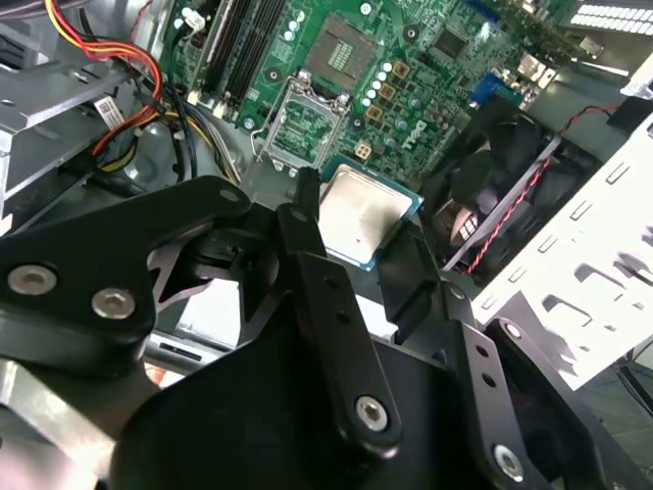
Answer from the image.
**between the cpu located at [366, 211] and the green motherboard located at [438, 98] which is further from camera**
the green motherboard

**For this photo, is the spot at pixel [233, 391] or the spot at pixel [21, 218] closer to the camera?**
the spot at pixel [233, 391]

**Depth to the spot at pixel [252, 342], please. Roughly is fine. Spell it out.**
eight centimetres

